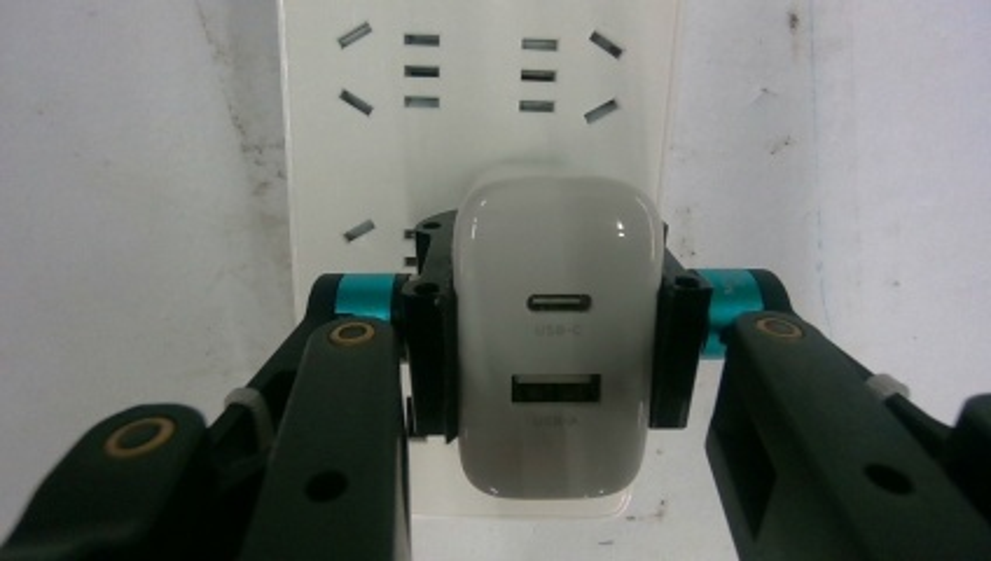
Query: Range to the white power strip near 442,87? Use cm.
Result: Approx. 11 centimetres.
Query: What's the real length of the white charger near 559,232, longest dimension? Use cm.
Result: Approx. 6 centimetres.
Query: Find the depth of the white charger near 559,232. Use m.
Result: Approx. 0.08 metres.
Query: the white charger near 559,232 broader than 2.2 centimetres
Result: Yes.
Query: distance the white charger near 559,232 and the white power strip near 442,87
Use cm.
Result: Approx. 5 centimetres.
